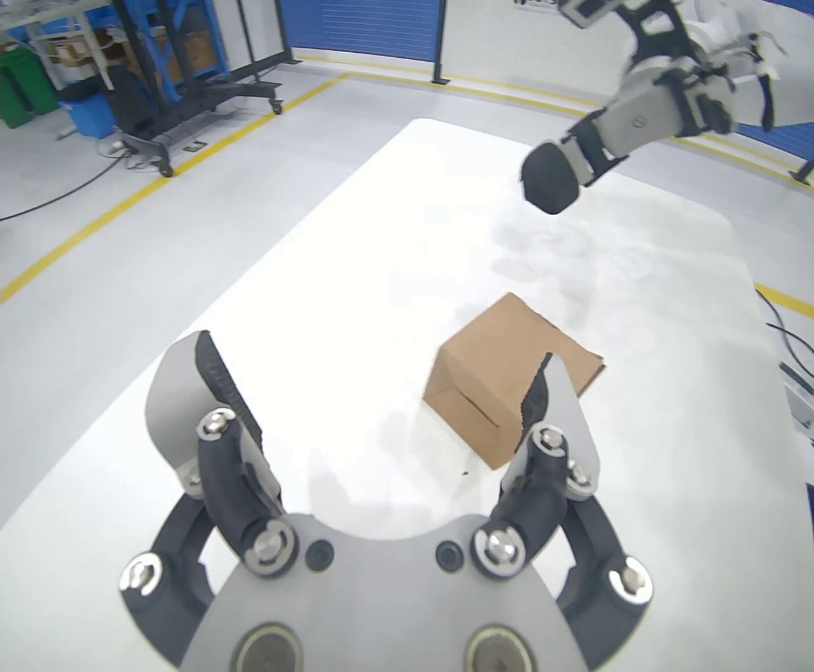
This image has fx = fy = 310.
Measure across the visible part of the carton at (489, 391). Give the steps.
Actual size ≈ 10.9 cm
Endpoints: (452, 429), (555, 326)
Size in pixels = √((555 - 452)² + (429 - 326)²) = 146 px
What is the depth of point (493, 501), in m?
0.219
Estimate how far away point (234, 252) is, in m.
1.264
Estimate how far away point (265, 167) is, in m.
1.678
